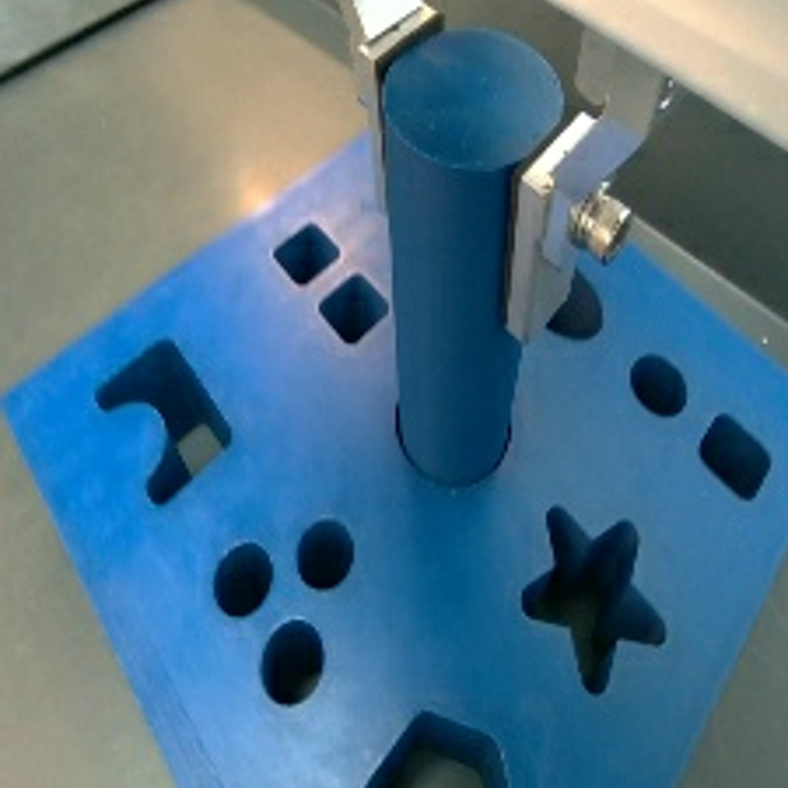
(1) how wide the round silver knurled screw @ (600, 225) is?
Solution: About 10 mm.
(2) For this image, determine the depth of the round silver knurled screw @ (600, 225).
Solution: About 105 mm.
